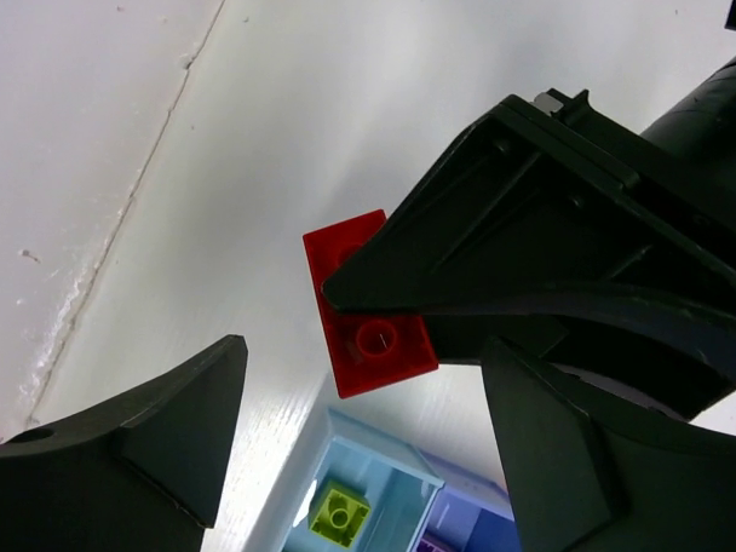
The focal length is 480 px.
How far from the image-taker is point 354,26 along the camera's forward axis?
358 millimetres

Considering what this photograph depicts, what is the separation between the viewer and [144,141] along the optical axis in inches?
12.96

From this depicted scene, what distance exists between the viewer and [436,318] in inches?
7.61

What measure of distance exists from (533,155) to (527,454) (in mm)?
82

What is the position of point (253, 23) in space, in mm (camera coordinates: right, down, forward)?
(-83, -183, 346)

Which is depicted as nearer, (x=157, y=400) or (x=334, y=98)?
(x=157, y=400)

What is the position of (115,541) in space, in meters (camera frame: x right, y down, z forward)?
(-0.039, 0.041, 0.072)

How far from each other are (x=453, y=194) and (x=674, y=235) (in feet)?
0.212

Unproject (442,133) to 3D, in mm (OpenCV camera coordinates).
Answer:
(57, -109, 366)

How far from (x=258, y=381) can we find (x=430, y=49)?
281 millimetres

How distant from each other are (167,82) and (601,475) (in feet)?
1.164

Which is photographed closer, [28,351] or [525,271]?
[525,271]

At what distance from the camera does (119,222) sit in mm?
326

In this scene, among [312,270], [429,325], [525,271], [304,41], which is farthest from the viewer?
[304,41]

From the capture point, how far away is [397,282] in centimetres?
14.9

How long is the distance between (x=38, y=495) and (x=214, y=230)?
29.7 cm

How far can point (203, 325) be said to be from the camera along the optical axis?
1.097 feet

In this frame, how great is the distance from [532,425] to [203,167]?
0.300 metres

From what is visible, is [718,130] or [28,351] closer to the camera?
[718,130]

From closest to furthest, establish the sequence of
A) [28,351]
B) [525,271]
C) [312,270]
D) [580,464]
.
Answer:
[580,464]
[525,271]
[312,270]
[28,351]

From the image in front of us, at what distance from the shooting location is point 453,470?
339mm

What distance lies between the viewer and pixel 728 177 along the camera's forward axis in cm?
13.2

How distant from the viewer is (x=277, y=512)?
33.4 cm
